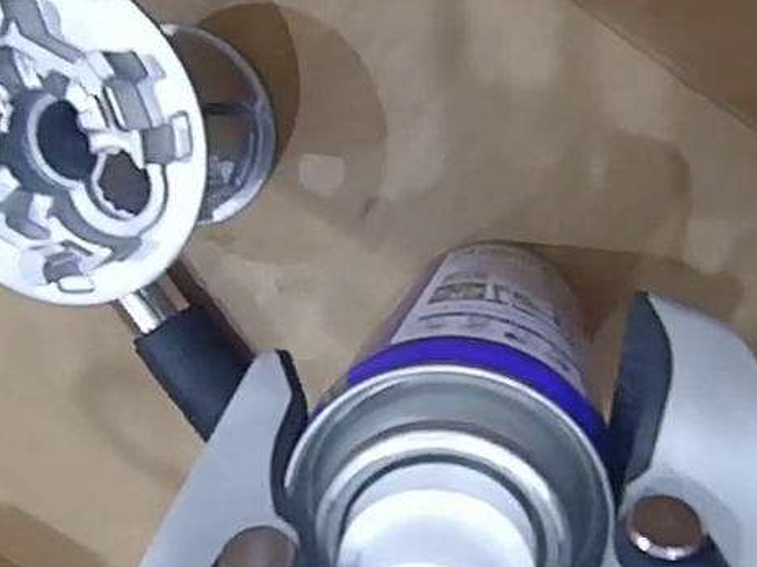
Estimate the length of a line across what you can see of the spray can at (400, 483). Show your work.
Physical span ≈ 3.9 cm
Endpoints: (291, 507), (600, 440)
Span in the image = √((600 − 291)² + (507 − 440)²) = 316 px
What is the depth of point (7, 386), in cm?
21.3
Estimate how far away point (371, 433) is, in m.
0.094
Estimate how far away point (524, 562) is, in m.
0.085
